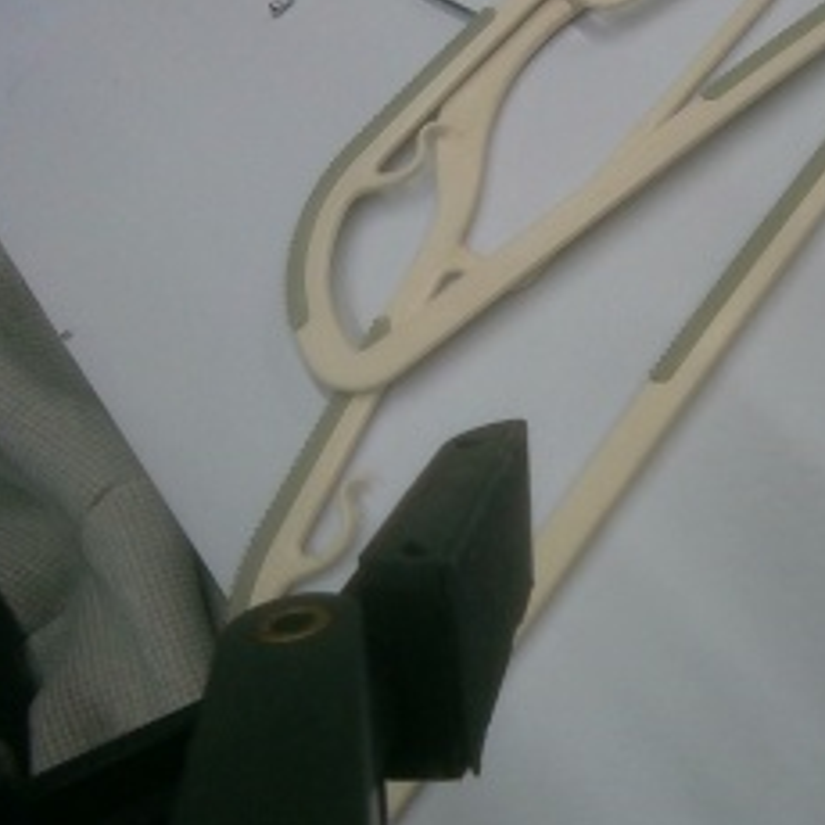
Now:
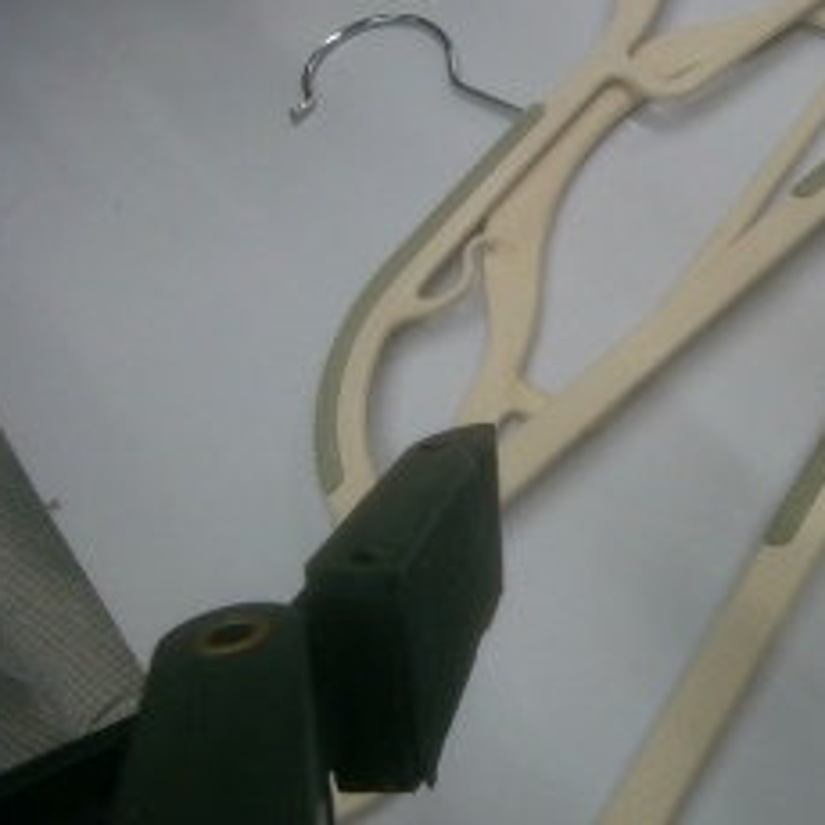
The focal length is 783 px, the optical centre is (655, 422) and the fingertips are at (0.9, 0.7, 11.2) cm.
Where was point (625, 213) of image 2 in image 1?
[561, 108]
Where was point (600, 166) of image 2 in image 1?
[542, 66]
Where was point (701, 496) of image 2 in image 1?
[603, 343]
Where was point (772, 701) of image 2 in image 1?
[646, 503]
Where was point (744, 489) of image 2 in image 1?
[641, 336]
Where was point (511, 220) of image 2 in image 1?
[461, 109]
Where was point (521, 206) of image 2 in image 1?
[471, 98]
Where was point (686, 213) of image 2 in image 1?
[613, 110]
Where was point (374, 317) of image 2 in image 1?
[339, 187]
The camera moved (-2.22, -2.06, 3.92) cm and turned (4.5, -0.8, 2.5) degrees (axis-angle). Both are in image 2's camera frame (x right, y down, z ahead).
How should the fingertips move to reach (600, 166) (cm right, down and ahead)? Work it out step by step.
Same point in image 1: (542, 66)
Lens distortion: small
Without the rotation = (542, 66) rotated by (-4.5, 0.8, -2.5) degrees = (543, 143)
Disparity in x = 543 - 600 = -57 px
Pixels from centre = 543 - 655 = -112 px
Depth = (focal length × move right - pixels from centre × move ahead) / disparity = (783 × (-2.22) - (-112) × 3.92) / (-57) = (-1738.26 - (-439.04)) / (-57) = -1299.22 / (-57) = 22.8 cm
Right of the camera = (x - centre x) × depth / focal length = (600 - 655) × 22.8 / 783 = -1.6 cm
Down from the camera = (y - centre y) × depth / focal length = (166 - 422) × 22.8 / 783 = -7.5 cm
From the fingertips = (right, down, depth) - fingertips = (-1.6, -7.5, 22.8) - (0.9, 0.7, 11.2) = (-2.5, -8.2, 11.6) cm
If I closed now, would that point be between the fingertips? no
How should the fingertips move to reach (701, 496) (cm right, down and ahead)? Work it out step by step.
Same point in image 1: (603, 343)
Lens distortion: small
Without the rotation = (603, 343) rotated by (-4.5, 0.8, -2.5) degrees = (612, 407)
Disparity in x = 612 - 701 = -89 px
Pixels from centre = 612 - 655 = -43 px
Depth = (focal length × move right - pixels from centre × move ahead) / disparity = (783 × (-2.22) - (-43) × 3.92) / (-89) = (-1738.26 - (-168.56)) / (-89) = -1569.7 / (-89) = 17.6 cm
Right of the camera = (x - centre x) × depth / focal length = (701 - 655) × 17.6 / 783 = 1.0 cm
Down from the camera = (y - centre y) × depth / focal length = (496 - 422) × 17.6 / 783 = 1.7 cm
From the fingertips = (right, down, depth) - fingertips = (1.0, 1.7, 17.6) - (0.9, 0.7, 11.2) = (0.1, 1.0, 6.4) cm
If I closed now, would that point be between the fingertips? no
